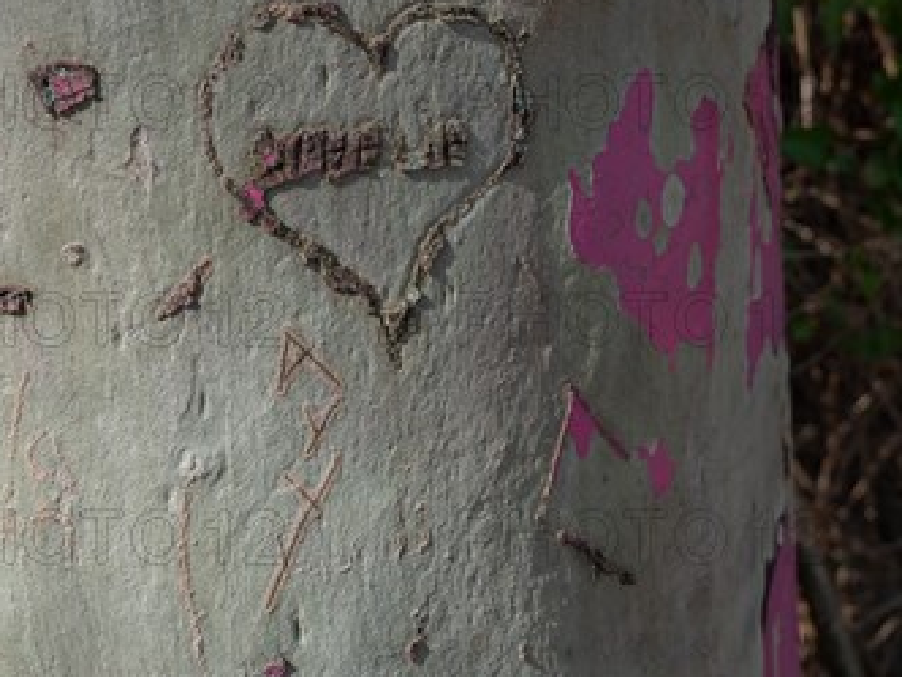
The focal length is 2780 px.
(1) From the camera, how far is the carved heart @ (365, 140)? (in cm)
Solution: Maybe 112 centimetres.
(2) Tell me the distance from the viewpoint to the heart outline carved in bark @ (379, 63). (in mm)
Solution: The depth is 1119 millimetres.
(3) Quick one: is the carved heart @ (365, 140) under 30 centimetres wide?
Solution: Yes.
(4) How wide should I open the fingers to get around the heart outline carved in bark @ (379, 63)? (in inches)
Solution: Somewhere near 5 inches.
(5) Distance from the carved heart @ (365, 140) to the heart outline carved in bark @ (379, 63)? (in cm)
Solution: Just about 3 centimetres.
